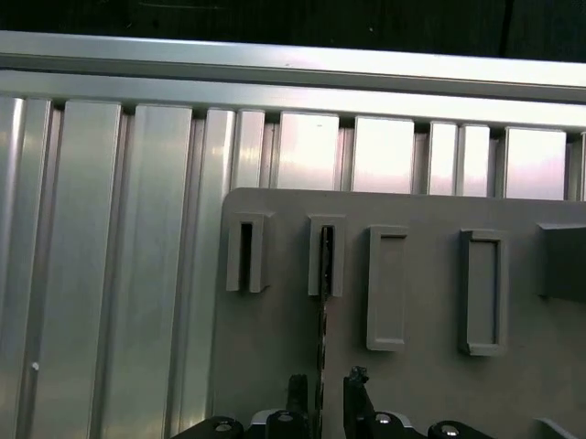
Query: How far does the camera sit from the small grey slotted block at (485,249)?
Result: Approximately 17.2 cm.
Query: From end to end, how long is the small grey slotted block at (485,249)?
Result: 5.9 cm end to end.
